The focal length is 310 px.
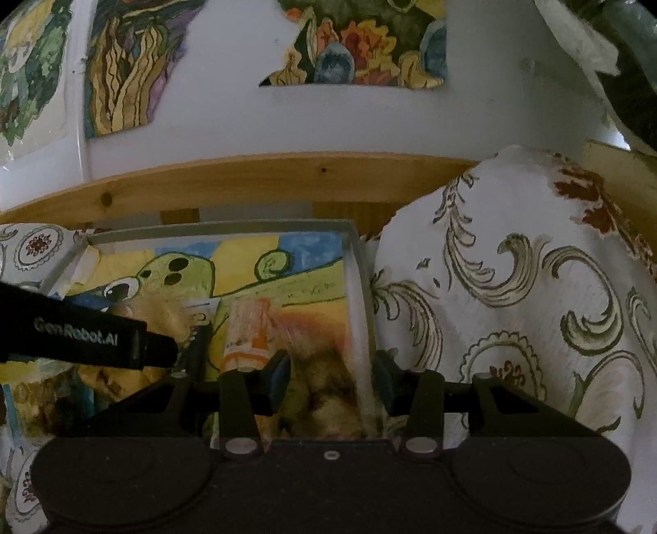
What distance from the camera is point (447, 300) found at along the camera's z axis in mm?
203

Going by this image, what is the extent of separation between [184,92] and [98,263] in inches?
9.85

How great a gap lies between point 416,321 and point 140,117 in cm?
43.6

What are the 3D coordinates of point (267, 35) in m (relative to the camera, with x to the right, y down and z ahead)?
(-0.082, -0.313, 0.288)

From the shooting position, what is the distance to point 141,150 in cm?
34.7

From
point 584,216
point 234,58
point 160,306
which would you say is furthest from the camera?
point 234,58

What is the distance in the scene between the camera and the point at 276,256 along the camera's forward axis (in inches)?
12.24

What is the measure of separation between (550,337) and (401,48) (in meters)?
0.371

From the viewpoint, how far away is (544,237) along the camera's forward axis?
0.166 m

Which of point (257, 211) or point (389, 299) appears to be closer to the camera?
point (389, 299)

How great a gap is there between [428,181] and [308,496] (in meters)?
0.331

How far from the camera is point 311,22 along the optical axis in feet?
0.923

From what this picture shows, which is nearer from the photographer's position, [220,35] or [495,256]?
[495,256]

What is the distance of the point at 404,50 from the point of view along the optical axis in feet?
0.990

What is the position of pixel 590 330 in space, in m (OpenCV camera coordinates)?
(0.129, 0.023, 0.112)

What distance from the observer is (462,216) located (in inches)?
8.88

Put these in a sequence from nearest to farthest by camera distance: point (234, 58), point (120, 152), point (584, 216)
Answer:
1. point (584, 216)
2. point (234, 58)
3. point (120, 152)

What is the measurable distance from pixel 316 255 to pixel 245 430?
0.258 meters

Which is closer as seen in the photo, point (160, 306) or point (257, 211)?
point (160, 306)

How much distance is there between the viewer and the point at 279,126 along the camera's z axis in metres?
0.349

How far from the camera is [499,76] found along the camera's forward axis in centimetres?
30.8

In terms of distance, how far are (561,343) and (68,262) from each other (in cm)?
47.7

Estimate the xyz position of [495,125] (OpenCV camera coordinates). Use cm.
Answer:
(22.9, -22.1, 34.5)
